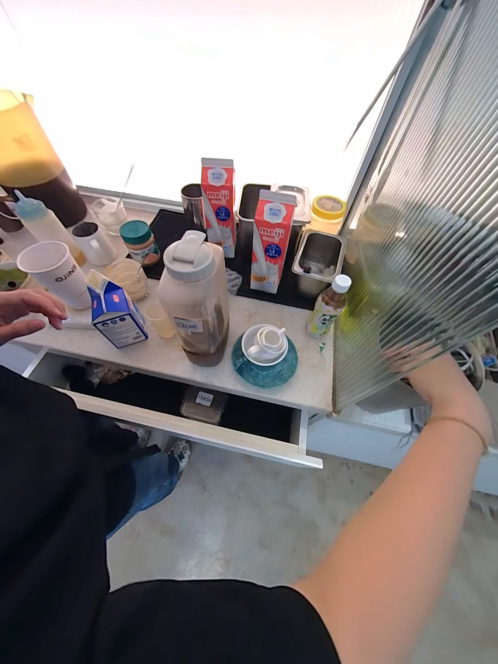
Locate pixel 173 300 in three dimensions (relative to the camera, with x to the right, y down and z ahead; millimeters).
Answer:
(-102, -43, 299)

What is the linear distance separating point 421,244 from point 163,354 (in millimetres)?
776

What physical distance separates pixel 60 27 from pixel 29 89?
0.26 metres

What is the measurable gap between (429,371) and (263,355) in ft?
0.85

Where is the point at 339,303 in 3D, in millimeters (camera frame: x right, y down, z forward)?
(181, -57, 442)

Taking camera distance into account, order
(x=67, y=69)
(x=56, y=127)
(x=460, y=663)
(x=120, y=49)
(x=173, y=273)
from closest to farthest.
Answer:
1. (x=173, y=273)
2. (x=120, y=49)
3. (x=67, y=69)
4. (x=56, y=127)
5. (x=460, y=663)

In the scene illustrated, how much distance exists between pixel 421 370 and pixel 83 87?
0.88 meters

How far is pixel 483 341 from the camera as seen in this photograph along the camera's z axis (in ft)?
2.60

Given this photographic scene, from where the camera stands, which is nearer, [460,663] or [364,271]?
[364,271]

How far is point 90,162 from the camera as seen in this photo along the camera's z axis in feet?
2.33

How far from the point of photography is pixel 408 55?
0.36 m

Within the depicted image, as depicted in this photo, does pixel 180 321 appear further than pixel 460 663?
No

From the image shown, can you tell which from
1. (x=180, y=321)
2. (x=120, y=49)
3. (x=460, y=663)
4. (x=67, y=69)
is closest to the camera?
(x=180, y=321)

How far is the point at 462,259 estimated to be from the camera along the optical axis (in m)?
0.58

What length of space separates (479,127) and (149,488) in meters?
1.09

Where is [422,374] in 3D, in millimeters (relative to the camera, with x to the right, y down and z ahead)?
(200, 49, 255)

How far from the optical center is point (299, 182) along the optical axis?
61.2 centimetres

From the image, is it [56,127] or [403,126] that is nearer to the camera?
[403,126]

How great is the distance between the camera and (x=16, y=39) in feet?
1.54

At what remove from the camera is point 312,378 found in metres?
0.49

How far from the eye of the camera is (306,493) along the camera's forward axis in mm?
974

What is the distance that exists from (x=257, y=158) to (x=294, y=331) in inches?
16.59

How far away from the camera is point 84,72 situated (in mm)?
475
